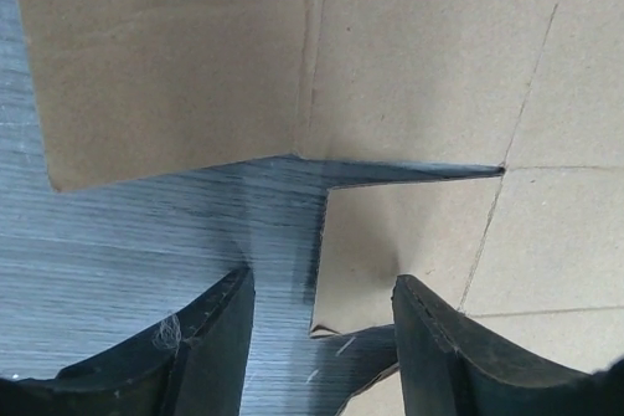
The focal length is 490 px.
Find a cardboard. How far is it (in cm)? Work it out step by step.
Pixel: (194, 45)
Opposite edges: (29, 55), (537, 55)
Span in the image = 537 - 29 = 508 px
True span ~ 12.4 cm
Distance from the camera = focal length * true span / span in the image = 490 * 12.4 / 508 = 12.0 cm
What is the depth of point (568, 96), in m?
0.138
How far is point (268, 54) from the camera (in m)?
0.117
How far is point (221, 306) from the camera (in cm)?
11.1
